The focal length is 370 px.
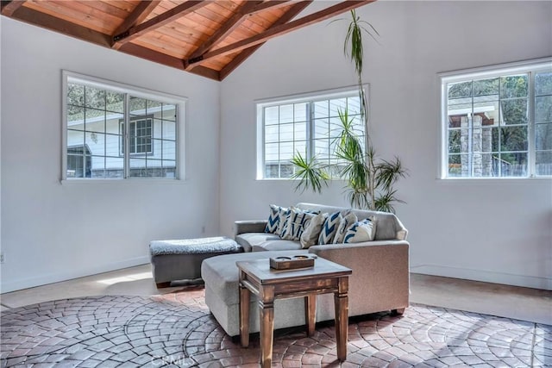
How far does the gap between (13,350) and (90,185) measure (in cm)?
234

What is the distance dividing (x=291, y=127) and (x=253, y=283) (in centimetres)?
368

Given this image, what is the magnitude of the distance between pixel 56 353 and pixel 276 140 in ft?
13.3

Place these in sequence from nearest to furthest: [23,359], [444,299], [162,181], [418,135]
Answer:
[23,359]
[444,299]
[418,135]
[162,181]

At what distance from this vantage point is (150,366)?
2.19 m

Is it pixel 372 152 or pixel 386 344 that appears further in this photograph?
pixel 372 152

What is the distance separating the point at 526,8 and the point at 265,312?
4092 mm

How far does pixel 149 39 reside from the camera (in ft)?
16.1

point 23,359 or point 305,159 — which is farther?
point 305,159

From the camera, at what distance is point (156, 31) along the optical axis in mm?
4820

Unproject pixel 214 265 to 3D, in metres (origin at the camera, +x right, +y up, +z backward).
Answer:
(-0.48, -0.63, -2.89)

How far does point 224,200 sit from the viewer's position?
20.0 feet

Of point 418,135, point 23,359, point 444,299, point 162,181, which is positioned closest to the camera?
point 23,359

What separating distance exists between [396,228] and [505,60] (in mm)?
2384

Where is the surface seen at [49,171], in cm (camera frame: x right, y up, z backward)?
(-247, 14, -405)

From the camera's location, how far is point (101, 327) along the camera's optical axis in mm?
2789

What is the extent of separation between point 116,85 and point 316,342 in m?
3.92

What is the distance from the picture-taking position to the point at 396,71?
15.1 feet

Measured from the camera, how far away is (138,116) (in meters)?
5.11

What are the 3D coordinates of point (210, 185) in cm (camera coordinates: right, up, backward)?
(-105, -3, -601)

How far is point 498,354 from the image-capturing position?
2346 mm

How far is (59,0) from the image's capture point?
12.8 ft

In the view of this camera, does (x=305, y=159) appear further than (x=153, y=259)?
Yes
